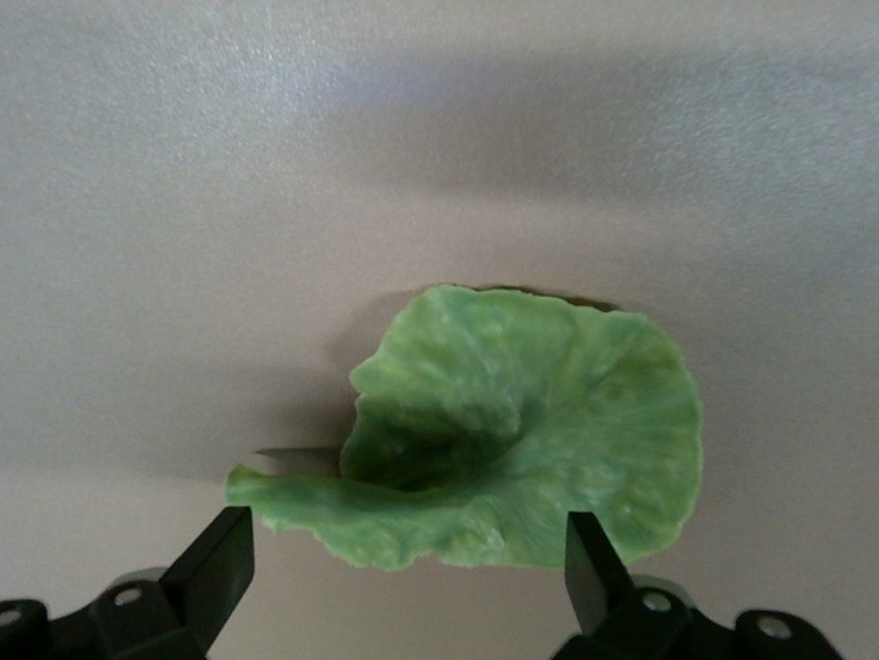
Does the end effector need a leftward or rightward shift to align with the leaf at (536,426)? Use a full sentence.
Relative to the end effector, the leaf at (536,426) falls on the right.

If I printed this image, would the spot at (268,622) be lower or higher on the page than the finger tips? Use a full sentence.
In the image, the spot at (268,622) appears lower than the finger tips.

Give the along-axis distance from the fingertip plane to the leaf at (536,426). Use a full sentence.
Moving straight along its axis, the tool tip reaches the level of the leaf at (536,426) after 0.7cm.

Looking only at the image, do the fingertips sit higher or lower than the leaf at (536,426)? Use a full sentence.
In the image, the fingertips appear lower than the leaf at (536,426).

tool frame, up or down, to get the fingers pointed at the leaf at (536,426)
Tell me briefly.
Move up.

